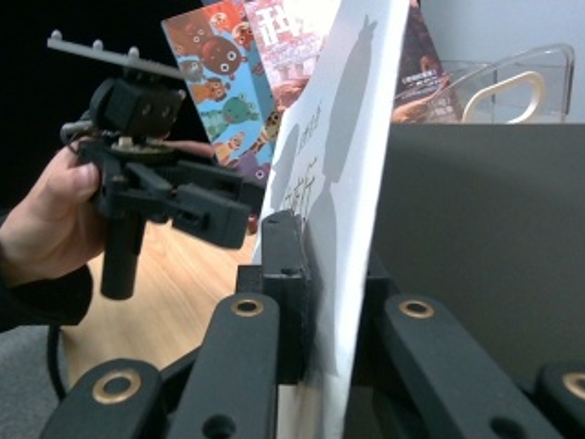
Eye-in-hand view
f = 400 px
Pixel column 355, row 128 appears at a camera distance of 3.3 inches.
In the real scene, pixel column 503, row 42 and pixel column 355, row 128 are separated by 67.7 inches, point to point.
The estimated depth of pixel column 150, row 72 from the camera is 9.0 inches.
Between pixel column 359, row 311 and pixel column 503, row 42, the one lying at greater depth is pixel column 503, row 42.
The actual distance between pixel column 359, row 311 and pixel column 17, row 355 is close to 63.4 inches.
